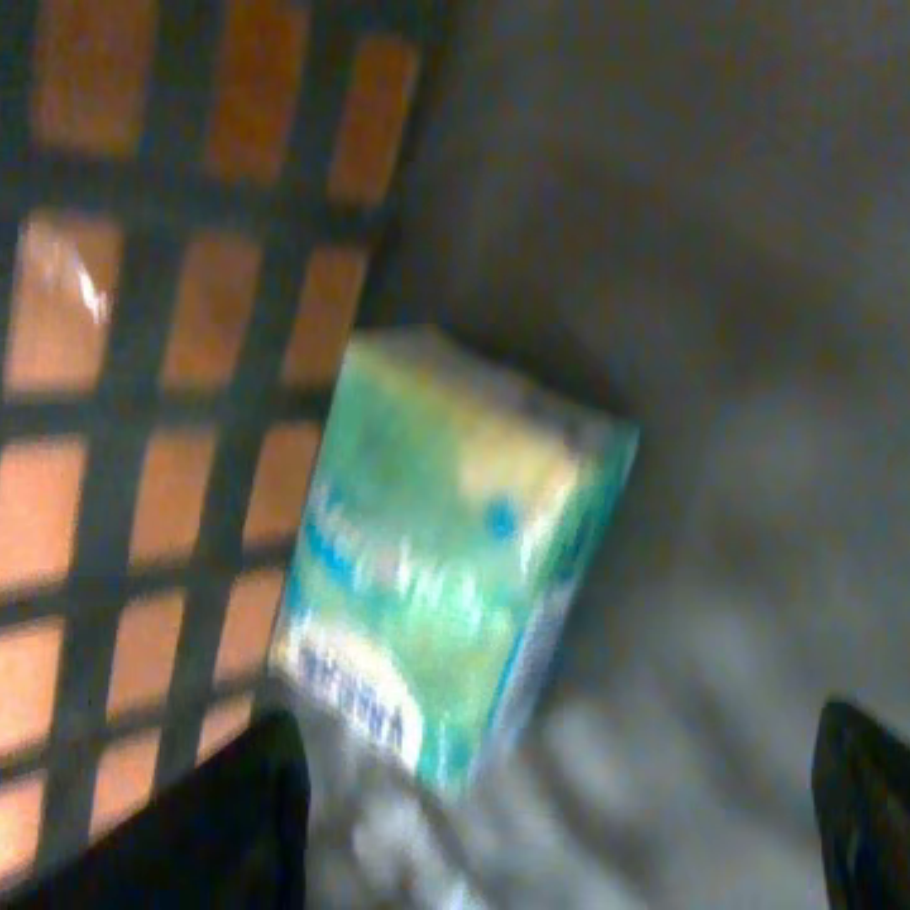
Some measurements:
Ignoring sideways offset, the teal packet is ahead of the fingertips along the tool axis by 4 cm.
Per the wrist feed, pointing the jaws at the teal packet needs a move up.
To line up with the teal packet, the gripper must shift left.
